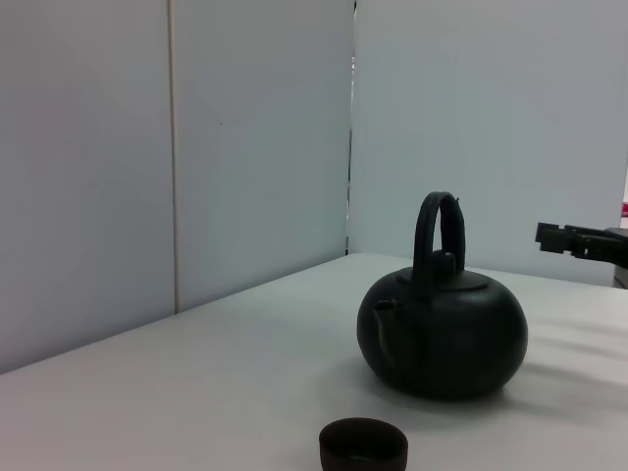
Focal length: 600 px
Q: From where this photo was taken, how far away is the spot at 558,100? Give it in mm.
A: approximately 808 millimeters
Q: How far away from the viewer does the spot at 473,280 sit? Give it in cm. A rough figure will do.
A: approximately 48 centimeters
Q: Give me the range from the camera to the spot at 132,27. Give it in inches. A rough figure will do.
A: approximately 22 inches
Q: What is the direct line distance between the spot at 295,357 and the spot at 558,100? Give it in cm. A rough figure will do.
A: approximately 52 centimeters
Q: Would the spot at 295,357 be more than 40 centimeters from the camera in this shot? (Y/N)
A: Y
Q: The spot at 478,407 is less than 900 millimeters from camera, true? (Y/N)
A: Y
